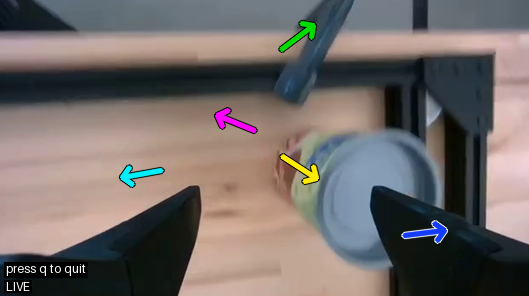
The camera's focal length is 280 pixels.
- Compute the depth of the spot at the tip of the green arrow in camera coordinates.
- about 184 millimeters
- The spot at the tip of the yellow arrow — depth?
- about 146 millimeters
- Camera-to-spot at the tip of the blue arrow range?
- about 70 millimeters
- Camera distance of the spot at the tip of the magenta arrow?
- about 197 millimeters
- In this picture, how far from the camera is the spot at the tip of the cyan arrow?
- about 188 millimeters
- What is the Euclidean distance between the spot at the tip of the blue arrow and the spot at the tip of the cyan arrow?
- about 184 millimeters
